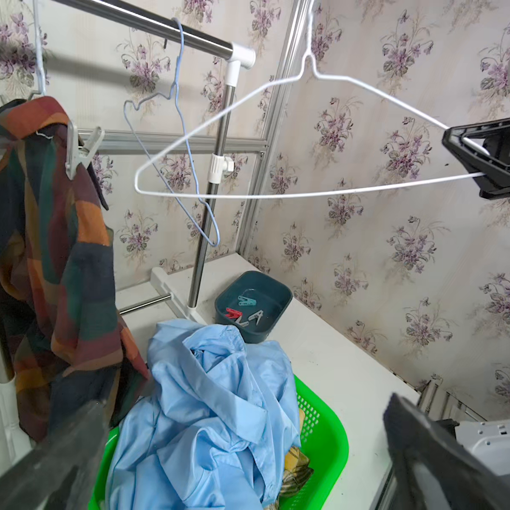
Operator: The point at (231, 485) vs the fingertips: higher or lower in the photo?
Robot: lower
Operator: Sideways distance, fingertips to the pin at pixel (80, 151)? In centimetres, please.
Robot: 17.6 left
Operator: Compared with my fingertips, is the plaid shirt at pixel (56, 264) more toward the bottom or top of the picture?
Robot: top
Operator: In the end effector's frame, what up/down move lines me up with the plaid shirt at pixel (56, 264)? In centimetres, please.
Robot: 7.3 down
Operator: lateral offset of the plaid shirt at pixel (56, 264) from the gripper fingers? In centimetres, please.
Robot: 21.9 left
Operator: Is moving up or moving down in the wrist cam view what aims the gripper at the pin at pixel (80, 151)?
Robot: up
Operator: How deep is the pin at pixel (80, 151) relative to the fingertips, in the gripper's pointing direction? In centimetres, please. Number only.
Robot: 25.2
